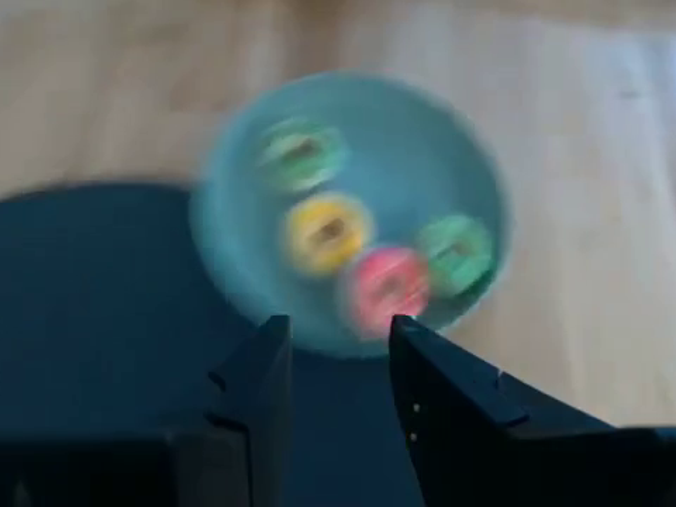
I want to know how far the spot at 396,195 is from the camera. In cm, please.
29.4 cm
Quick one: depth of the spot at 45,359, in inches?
8.9 in
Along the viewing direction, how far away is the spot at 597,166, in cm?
32.8 cm
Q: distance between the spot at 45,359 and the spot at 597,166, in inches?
14.4 in
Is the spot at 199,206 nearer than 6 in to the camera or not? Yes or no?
no
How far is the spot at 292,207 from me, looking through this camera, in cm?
28.1 cm
